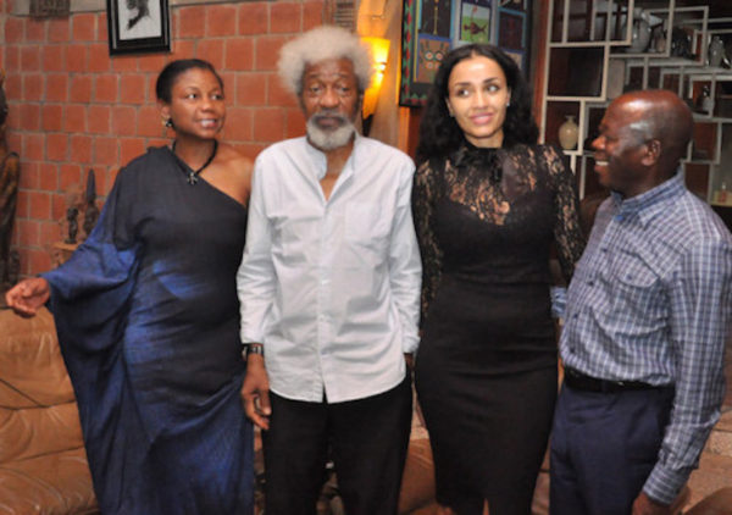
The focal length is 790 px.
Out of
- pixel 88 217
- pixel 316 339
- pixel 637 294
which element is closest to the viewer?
pixel 637 294

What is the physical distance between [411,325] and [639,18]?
14.4 feet

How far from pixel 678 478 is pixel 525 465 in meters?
0.45

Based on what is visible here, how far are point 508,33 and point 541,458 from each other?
3176mm

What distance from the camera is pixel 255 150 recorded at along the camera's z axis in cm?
419

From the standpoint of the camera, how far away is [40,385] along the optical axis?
9.43 feet

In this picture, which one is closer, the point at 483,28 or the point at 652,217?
the point at 652,217

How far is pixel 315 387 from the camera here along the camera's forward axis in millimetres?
1925

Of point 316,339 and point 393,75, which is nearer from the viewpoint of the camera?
point 316,339

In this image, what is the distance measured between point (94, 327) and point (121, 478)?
45 centimetres

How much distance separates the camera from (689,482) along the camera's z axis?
11.8ft

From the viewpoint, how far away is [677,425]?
1.48 meters

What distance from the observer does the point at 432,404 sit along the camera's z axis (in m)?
1.94

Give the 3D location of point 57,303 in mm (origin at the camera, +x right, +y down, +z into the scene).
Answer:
(-815, 121, 2098)

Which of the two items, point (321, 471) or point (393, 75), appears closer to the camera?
point (321, 471)

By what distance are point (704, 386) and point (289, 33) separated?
311 centimetres

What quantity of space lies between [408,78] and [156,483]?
2334mm

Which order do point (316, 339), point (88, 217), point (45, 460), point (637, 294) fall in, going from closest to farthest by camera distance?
point (637, 294) → point (316, 339) → point (45, 460) → point (88, 217)

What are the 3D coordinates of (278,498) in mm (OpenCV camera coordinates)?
(-219, 605, 1990)

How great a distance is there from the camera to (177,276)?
2090 millimetres

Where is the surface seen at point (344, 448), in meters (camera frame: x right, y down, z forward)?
(-0.05, 0.48, 1.97)

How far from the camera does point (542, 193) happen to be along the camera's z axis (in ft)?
6.06

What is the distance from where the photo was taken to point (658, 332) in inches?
60.5
